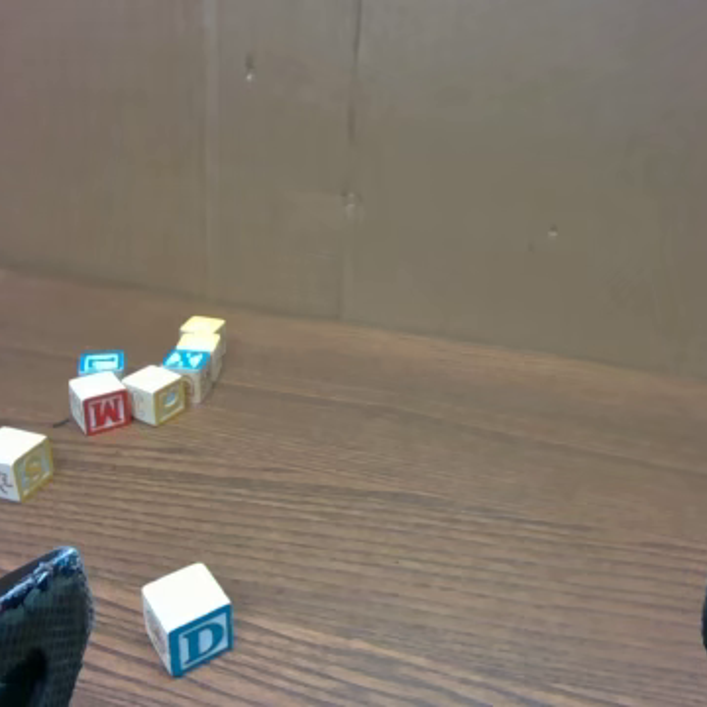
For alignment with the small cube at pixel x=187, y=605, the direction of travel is left.
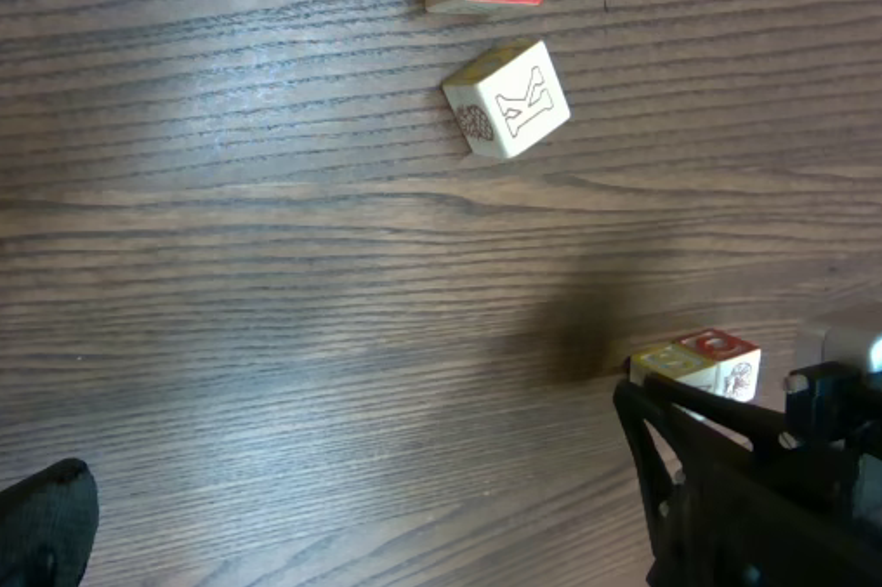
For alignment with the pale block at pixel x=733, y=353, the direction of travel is right.
